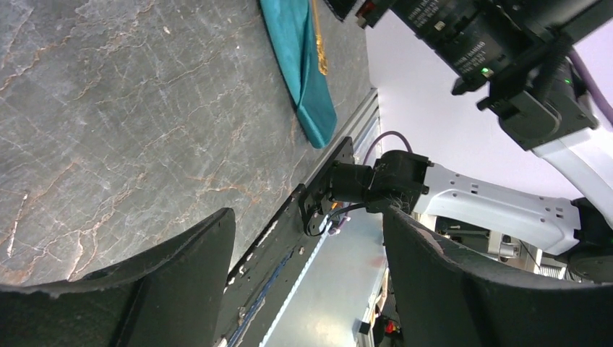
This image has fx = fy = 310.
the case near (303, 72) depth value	38.4 cm
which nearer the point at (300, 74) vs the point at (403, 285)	The point at (403, 285)
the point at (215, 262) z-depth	11.6 cm
